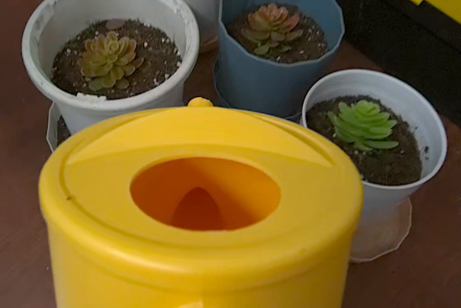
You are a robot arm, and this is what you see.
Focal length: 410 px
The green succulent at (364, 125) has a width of 6.0 centimetres.
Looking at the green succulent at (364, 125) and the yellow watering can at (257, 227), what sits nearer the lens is the yellow watering can.
